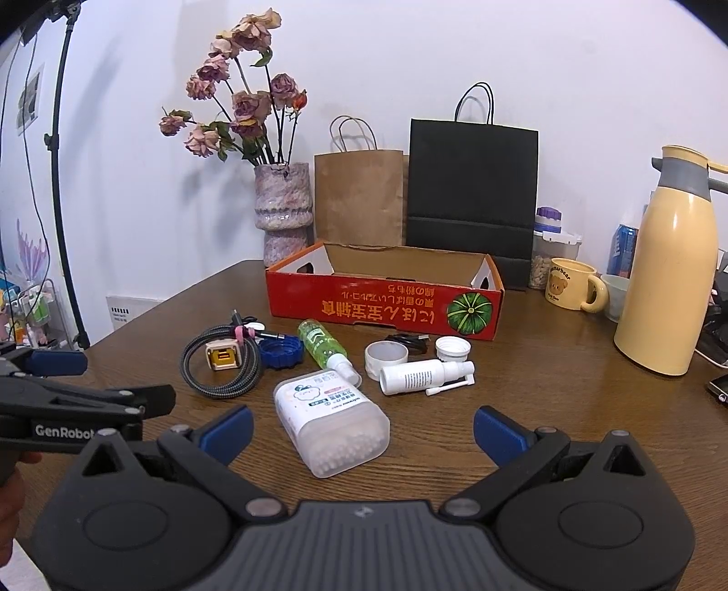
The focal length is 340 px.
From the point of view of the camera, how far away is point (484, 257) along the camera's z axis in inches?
23.76

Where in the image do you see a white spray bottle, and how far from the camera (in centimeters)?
(426, 375), 32.4 centimeters

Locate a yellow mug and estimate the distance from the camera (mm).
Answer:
(571,284), 533 mm

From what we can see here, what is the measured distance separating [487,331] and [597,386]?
166mm

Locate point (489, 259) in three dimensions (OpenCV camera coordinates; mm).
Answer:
(224, -124, 572)

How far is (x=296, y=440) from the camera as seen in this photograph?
0.231m

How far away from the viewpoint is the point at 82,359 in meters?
0.198

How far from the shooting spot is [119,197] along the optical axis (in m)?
0.906

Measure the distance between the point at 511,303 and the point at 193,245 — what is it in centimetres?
88.9

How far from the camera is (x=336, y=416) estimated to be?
23.6 centimetres

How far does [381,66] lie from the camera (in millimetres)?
609

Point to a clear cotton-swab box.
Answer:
(332,423)

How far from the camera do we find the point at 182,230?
35.67 inches

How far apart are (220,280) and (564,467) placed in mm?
734

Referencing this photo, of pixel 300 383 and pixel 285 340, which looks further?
pixel 285 340

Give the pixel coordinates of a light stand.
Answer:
(56, 182)

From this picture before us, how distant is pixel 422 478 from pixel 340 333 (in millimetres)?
258

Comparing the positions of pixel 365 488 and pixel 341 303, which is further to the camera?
pixel 341 303

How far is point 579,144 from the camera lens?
578 mm

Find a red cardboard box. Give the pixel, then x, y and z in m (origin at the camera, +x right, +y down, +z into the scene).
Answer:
[385, 307], at (0.026, -0.028, 0.453)

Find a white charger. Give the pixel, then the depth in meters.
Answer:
(223, 364), 0.366 meters

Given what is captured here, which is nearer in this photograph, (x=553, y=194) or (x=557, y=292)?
(x=557, y=292)

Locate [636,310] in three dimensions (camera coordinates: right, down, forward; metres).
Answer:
(0.383, -0.025, 0.365)
